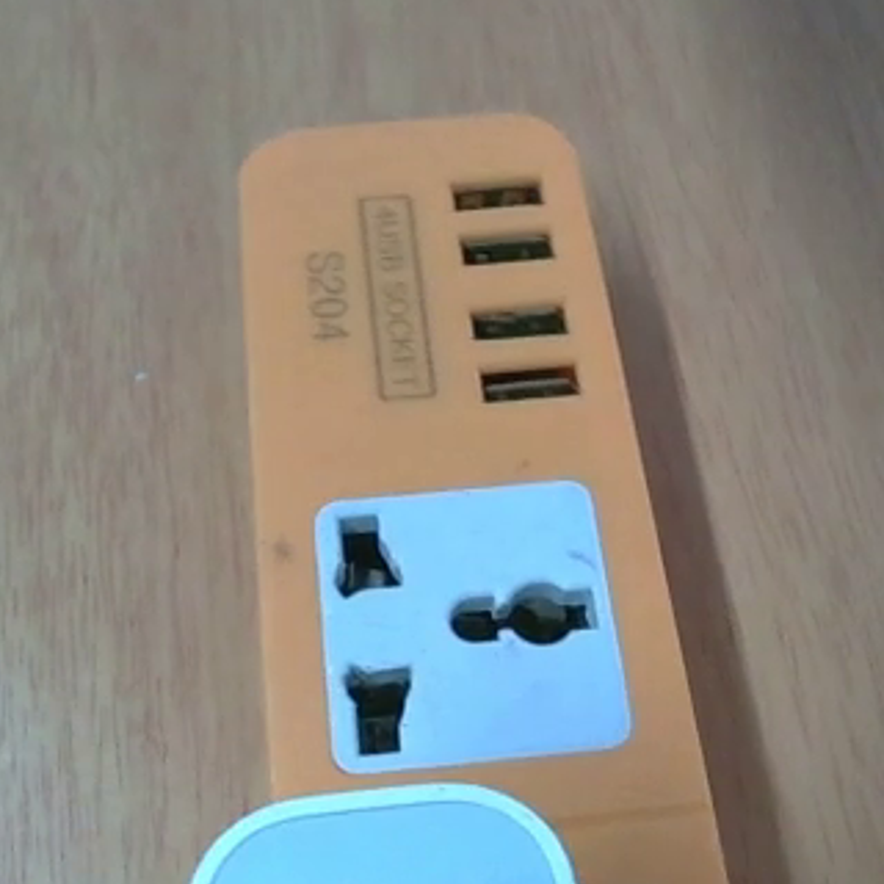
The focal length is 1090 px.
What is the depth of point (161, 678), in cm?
15.5
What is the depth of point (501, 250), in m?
0.150
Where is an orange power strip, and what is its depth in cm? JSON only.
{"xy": [435, 352], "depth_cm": 14.1}
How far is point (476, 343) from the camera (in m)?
0.141
